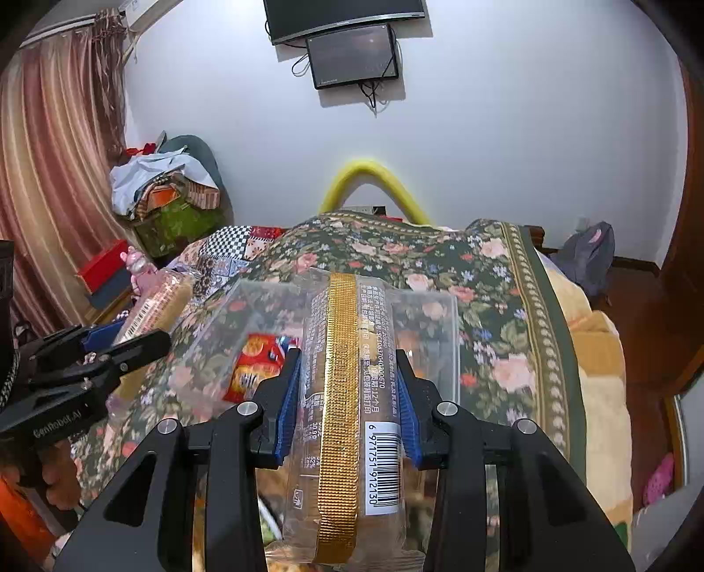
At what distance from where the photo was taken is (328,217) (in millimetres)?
700

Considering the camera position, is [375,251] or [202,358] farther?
[375,251]

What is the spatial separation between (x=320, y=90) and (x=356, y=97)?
0.18 meters

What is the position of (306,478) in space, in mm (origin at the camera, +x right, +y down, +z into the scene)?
(-12, 59, 71)

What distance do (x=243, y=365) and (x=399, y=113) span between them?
1.25m

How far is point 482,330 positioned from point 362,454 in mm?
288

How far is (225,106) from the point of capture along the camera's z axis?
117.7 centimetres

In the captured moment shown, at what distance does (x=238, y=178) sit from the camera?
4.820 ft

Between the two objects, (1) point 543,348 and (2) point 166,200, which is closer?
(1) point 543,348

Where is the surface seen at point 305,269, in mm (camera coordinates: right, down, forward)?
(-63, -36, 439)

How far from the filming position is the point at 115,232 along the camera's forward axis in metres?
1.23

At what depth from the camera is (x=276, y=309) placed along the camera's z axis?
33.2 cm

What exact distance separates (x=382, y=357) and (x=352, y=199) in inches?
55.38

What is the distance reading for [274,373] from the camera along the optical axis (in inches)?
10.38

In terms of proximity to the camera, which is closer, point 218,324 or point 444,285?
point 218,324

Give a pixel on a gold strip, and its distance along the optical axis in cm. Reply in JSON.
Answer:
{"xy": [343, 396], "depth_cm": 8.6}

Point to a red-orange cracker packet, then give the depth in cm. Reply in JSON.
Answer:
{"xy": [255, 365], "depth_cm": 27.1}

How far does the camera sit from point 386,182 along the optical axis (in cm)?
128.7

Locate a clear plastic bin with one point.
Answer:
[436,348]

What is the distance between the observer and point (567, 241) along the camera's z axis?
3.360 feet
